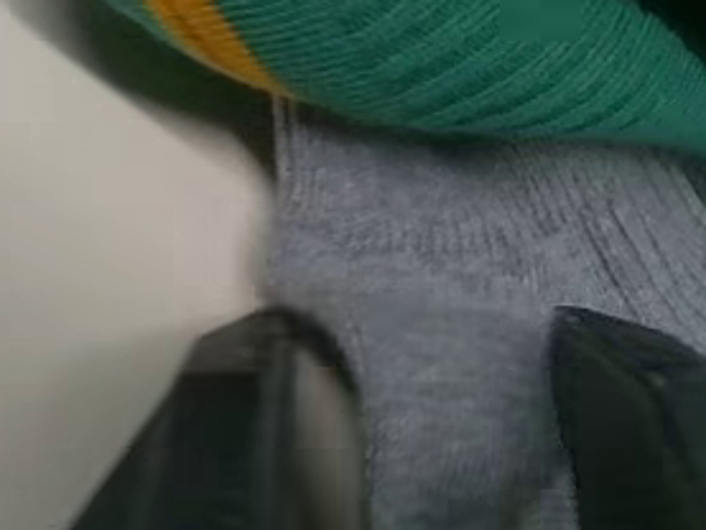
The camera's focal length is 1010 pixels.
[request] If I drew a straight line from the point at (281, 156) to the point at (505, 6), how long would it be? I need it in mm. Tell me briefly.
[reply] Around 27 mm, point to point.
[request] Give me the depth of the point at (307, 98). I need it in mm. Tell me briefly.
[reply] I'd say 96 mm.
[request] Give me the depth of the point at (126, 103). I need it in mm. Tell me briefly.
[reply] Roughly 107 mm.
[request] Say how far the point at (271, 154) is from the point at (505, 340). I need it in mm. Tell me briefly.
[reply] It comes to 32 mm.
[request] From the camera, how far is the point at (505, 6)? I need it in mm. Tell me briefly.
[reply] Approximately 94 mm.
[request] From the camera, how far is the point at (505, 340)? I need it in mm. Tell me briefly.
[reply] It's roughly 106 mm from the lens.
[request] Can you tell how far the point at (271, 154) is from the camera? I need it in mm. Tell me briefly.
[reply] About 108 mm.
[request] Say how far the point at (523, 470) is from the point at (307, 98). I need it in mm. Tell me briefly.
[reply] That's roughly 41 mm.
